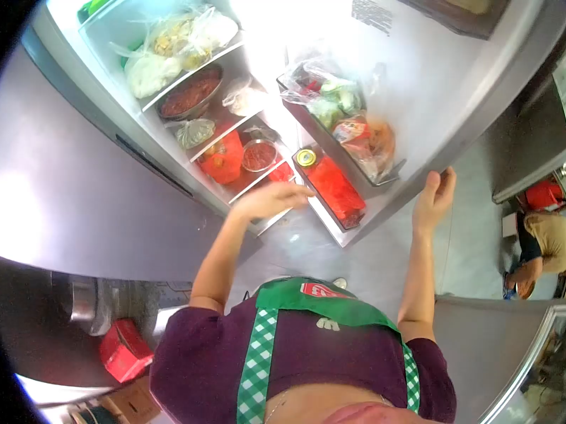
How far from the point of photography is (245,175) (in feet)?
3.122

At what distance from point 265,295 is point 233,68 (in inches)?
31.17

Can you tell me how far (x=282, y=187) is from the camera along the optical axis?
39.2 centimetres

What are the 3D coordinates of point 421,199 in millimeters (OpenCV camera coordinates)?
(211, -18, 284)

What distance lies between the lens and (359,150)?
13.01 inches

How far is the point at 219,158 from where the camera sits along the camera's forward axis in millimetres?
814

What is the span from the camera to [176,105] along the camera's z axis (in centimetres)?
63.9

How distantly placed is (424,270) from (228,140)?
822 mm

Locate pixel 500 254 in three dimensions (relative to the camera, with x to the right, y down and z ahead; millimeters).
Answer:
(1969, 407, 1197)

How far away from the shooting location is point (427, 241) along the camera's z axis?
1.025ft

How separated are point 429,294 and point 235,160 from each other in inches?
31.28

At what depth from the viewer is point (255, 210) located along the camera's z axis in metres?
0.376

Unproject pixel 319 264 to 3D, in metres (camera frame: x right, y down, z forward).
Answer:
(0.232, 0.341, 1.368)

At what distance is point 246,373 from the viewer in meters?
0.157

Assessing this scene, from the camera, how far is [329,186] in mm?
719
